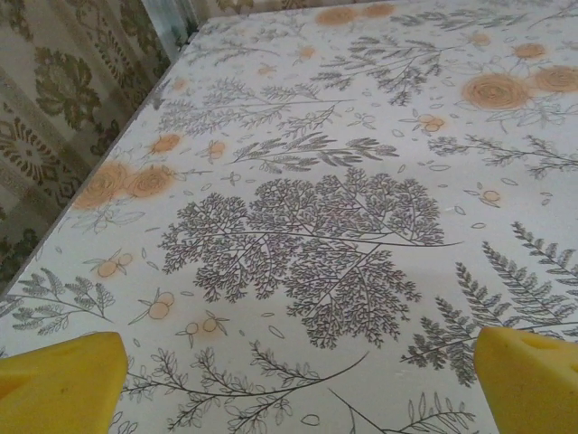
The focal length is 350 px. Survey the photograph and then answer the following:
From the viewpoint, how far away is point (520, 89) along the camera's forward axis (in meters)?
0.231

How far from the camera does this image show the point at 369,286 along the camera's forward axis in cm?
16.7

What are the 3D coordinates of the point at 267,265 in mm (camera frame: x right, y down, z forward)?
(-13, 25, 184)

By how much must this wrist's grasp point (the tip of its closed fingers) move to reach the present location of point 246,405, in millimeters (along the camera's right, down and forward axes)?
(-21, 43, 51)

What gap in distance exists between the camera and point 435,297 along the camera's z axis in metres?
0.158

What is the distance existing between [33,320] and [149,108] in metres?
0.189

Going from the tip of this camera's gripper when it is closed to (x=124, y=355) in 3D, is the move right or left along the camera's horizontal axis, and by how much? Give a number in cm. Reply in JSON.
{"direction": "left", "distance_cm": 4.8}

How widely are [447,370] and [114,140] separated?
366 mm

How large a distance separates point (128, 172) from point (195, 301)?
0.416ft

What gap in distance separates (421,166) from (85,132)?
307mm

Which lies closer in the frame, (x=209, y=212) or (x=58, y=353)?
(x=58, y=353)

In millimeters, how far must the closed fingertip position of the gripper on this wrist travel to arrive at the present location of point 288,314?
73

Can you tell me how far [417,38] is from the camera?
0.958 ft

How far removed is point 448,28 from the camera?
293 mm

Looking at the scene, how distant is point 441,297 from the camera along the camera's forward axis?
15.7cm

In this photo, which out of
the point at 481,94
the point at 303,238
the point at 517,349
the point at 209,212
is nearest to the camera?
the point at 517,349

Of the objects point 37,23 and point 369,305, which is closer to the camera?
point 369,305

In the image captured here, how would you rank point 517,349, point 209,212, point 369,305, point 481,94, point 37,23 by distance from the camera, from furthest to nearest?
1. point 37,23
2. point 481,94
3. point 209,212
4. point 369,305
5. point 517,349

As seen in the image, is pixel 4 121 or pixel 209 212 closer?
pixel 209 212

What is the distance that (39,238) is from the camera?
0.296m

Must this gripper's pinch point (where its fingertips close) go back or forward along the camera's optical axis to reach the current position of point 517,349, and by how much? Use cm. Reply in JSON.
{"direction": "back", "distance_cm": 1.7}

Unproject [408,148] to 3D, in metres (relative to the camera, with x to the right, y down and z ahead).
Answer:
(0.072, -0.042, 0.217)

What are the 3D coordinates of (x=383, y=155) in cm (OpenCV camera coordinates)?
(5.6, -3.9, 21.7)

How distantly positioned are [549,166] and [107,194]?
0.273 m

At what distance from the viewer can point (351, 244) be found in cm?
18.3

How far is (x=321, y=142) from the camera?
235 mm

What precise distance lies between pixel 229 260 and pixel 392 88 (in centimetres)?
17.3
